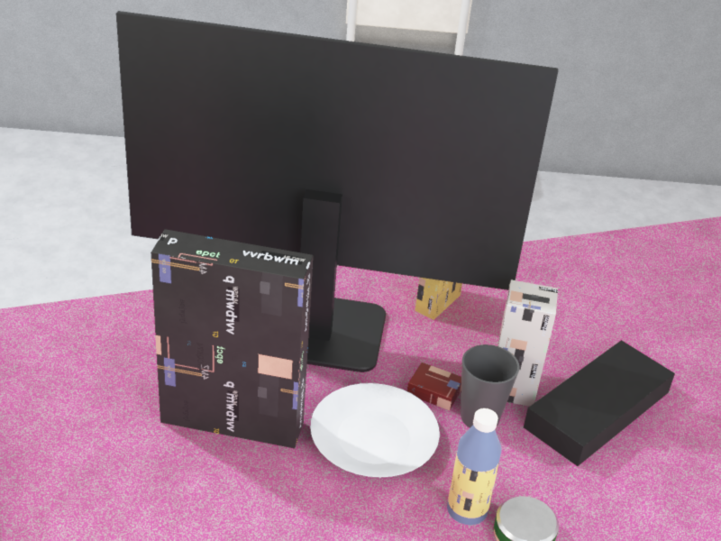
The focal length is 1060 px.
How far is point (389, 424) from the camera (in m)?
1.596
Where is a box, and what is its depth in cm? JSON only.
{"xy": [527, 334], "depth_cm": 157.2}
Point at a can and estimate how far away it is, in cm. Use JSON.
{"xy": [525, 520], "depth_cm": 142.8}
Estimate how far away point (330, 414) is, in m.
1.592
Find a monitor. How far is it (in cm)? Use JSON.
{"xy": [333, 158], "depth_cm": 155.2}
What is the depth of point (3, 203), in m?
3.619
